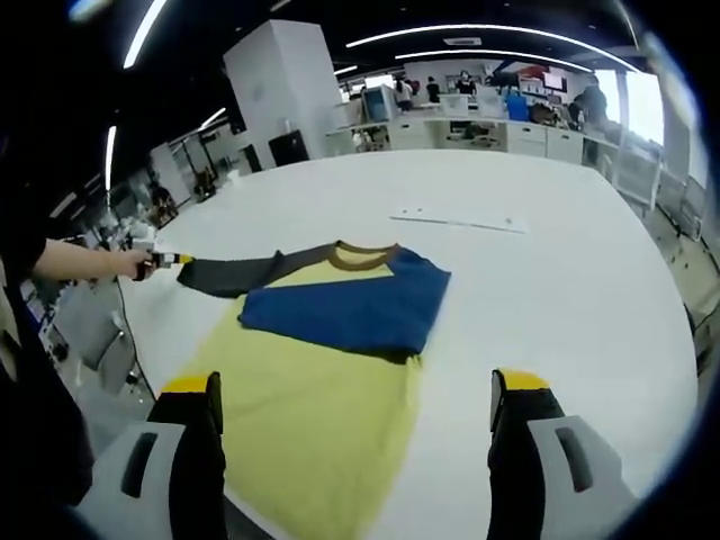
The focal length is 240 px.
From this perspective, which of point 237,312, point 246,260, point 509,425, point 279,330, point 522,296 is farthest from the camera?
point 246,260

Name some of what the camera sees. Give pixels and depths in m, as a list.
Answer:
- shirt (326, 371): 0.269 m
- white table (540, 293): 0.264 m

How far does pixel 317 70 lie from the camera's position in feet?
7.53

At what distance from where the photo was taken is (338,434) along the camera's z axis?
0.21 m

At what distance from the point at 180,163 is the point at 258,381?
642.2cm

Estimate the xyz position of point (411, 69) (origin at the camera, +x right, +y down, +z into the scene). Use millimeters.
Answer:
(1408, -5065, 4256)

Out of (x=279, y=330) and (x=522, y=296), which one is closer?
(x=522, y=296)

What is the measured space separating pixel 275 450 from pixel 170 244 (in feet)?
3.57

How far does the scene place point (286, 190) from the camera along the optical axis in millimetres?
874

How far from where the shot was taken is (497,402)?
78mm

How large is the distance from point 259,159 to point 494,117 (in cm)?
306.4

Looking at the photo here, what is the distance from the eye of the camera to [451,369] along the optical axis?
23.3cm

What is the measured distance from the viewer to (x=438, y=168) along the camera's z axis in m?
0.70

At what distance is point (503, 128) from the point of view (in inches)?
64.81

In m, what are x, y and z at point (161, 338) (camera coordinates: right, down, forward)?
(-0.434, 0.151, 0.389)

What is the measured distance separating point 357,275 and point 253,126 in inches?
132.34

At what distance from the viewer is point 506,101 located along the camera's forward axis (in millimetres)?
1440

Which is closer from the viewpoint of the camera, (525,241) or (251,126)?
(525,241)
